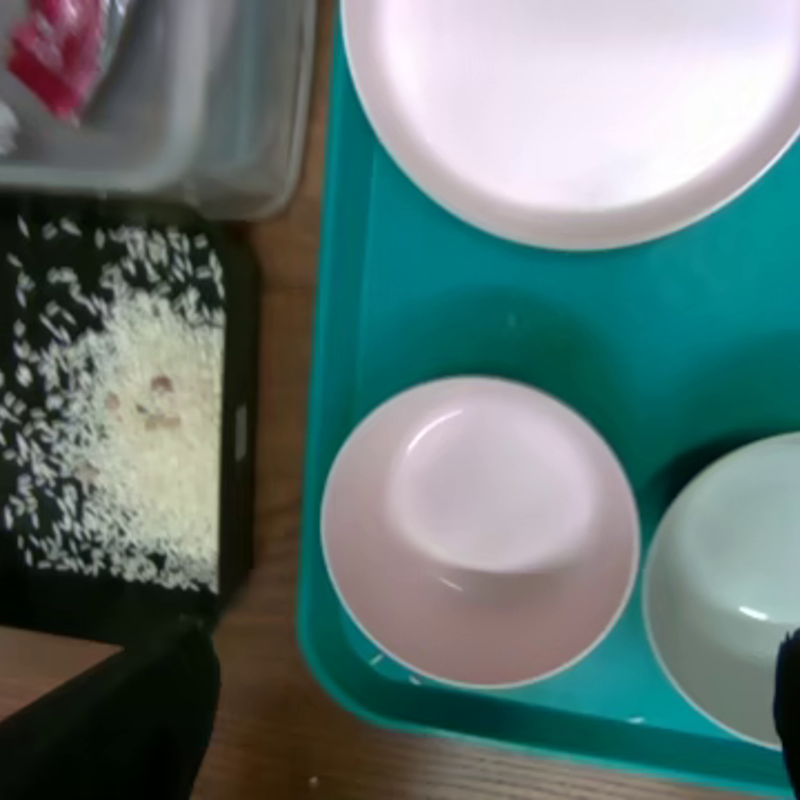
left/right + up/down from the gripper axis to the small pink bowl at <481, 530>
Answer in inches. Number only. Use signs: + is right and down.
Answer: (-0.3, 4.5)
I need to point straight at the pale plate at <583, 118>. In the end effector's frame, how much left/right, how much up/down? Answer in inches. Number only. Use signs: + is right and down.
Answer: (1.3, -1.9)
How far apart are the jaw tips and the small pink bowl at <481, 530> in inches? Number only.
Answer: 8.6
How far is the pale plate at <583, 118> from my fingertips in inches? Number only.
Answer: 9.4
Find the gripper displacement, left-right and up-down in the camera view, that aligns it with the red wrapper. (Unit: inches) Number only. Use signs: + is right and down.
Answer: (-6.7, -3.1)
